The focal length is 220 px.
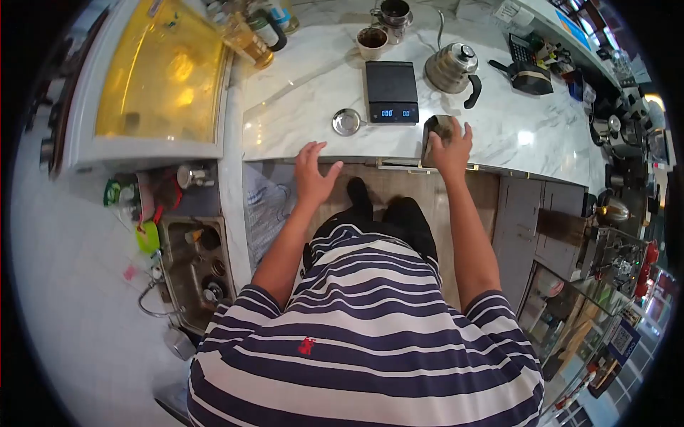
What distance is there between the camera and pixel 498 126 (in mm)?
501

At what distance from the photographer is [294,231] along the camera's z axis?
1.513ft

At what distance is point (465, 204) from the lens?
394 millimetres

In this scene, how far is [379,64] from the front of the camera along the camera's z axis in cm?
46.6

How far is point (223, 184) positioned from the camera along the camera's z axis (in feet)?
1.976

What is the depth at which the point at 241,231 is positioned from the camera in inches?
24.33

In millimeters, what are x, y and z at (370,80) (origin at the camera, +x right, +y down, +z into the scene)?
(62, -366, 481)

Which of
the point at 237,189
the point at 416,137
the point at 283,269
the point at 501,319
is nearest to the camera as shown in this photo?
the point at 501,319

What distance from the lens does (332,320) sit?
0.255m

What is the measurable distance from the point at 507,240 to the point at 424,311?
4.382 feet

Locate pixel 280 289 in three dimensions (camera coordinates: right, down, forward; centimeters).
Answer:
(-13.6, 13.8, 41.7)

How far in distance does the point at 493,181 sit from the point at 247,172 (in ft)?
5.050

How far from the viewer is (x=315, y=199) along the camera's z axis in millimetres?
474

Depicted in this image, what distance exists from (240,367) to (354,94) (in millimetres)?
621

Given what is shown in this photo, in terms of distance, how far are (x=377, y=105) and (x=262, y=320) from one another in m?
0.536

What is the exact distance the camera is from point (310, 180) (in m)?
0.471

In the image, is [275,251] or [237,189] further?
[237,189]

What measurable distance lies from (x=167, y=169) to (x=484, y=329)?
90.4 cm

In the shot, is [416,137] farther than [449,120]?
Yes

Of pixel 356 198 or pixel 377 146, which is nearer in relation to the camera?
pixel 377 146

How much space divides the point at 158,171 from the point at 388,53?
82.6 centimetres

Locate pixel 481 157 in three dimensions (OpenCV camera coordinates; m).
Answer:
(0.389, -0.185, 0.530)

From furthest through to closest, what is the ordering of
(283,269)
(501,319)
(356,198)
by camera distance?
(356,198) > (283,269) > (501,319)
